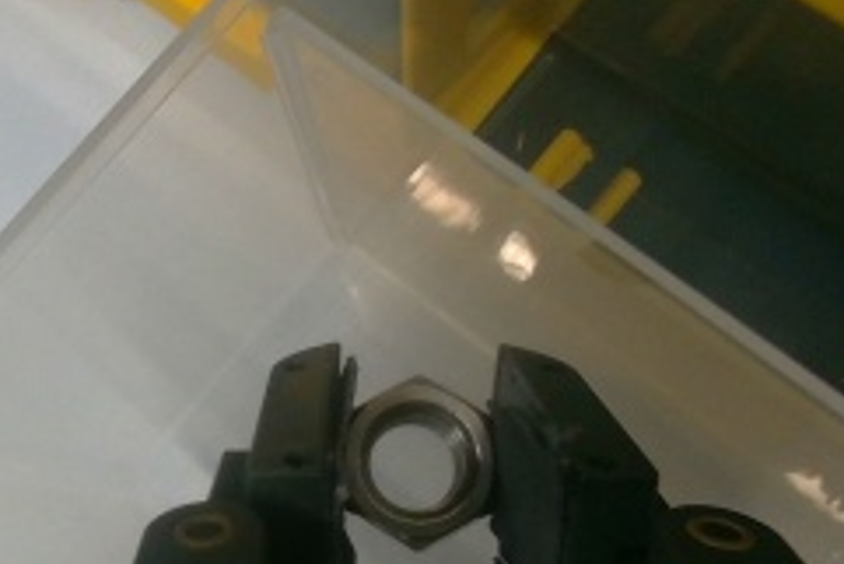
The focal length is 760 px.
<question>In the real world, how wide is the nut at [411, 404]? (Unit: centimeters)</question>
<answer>1.8 centimeters</answer>
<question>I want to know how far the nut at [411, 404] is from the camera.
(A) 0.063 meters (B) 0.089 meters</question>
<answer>(B)</answer>
